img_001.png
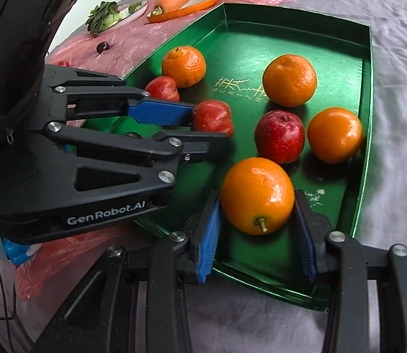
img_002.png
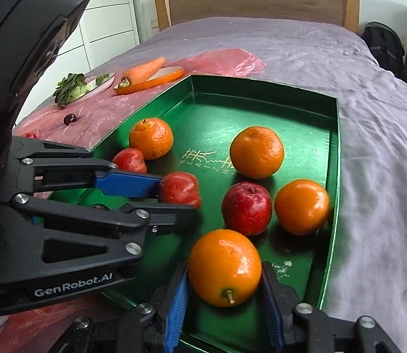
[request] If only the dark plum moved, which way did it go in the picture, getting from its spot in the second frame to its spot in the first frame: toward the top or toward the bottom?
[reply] toward the top
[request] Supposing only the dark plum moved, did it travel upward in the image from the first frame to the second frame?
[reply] no
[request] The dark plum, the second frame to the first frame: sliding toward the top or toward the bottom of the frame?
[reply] toward the top
